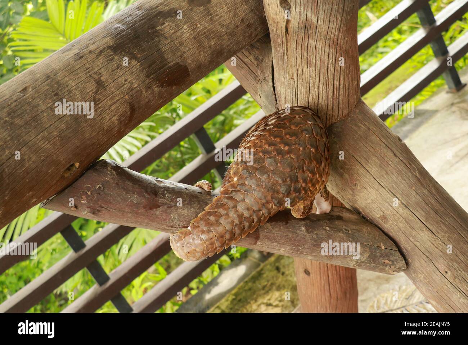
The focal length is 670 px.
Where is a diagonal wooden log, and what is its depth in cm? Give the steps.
Position in the image: (188, 202)
Edge pixels: (45, 202), (399, 253)
Size in pixels = √((399 - 45)² + (253 - 202)²) = 358 px
True size ≈ 80.0 cm
Depth = focal length × true size / size in pixels = 670 × 80.0 / 358 = 149.7 cm
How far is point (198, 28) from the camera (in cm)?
143.5
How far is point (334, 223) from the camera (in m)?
1.613
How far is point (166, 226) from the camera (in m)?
1.488
